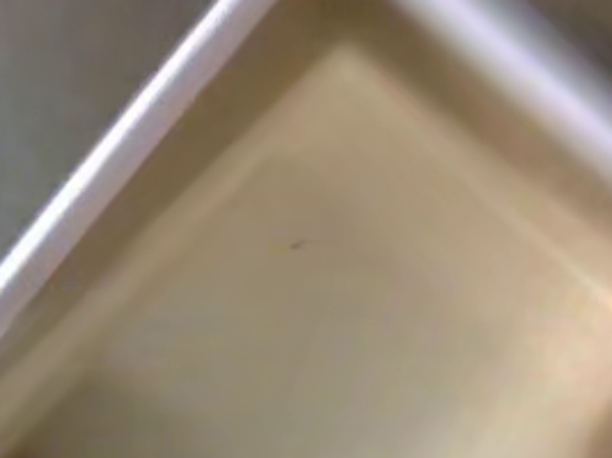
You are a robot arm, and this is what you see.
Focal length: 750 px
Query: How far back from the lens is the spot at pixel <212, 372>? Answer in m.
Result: 0.194 metres
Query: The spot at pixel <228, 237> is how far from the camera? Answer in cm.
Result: 19.2 centimetres
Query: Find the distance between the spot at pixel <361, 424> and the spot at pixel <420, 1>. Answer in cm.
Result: 11.0 centimetres
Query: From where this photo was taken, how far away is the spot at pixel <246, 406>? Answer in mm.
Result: 194 millimetres
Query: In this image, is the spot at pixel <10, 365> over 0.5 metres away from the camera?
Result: no
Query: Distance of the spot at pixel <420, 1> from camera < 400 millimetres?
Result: yes
